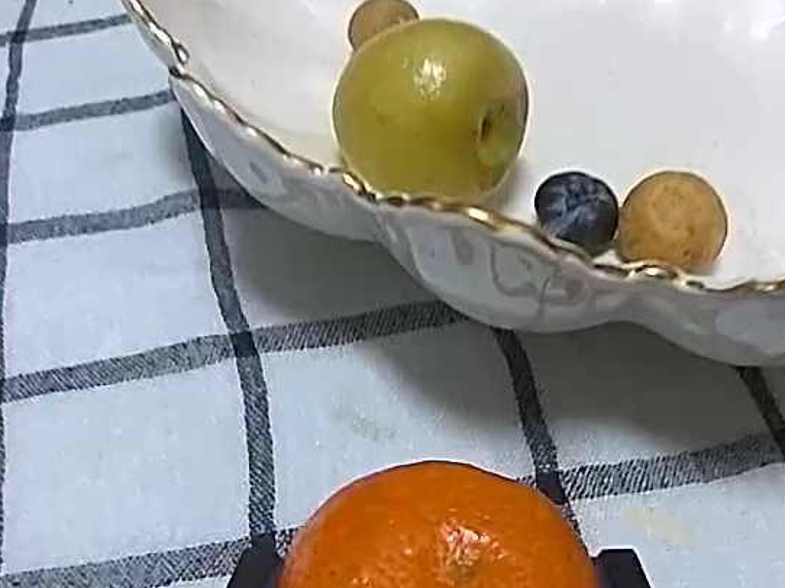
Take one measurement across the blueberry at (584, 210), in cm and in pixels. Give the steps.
Physical size ~ 2.1 cm
Edge pixels: (538, 189), (617, 226)
Apparent size = sqrt((617 - 538)**2 + (226 - 189)**2) = 87 px
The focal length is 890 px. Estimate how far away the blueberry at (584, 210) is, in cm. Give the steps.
Depth = focal length * physical size / apparent size = 890 * 2.1 / 87 = 21.5 cm
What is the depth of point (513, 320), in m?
0.17
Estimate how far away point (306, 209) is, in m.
0.18
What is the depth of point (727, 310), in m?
0.15
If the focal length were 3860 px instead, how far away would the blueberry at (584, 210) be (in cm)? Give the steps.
Depth = focal length * physical size / apparent size = 3860 * 2.1 / 87 = 93.2 cm
